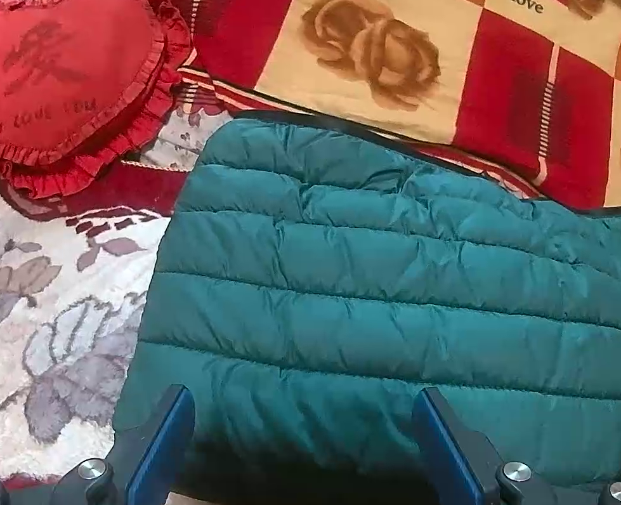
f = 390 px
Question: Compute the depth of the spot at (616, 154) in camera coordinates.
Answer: 48.5 centimetres, roughly.

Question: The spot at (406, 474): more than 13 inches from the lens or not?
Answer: no

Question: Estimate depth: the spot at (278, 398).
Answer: It's roughly 15.3 centimetres from the lens.

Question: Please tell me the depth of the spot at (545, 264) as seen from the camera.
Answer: Maybe 19.1 centimetres.

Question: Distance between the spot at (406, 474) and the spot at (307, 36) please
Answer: It's about 53.9 centimetres.

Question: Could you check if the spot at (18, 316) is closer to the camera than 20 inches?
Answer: yes

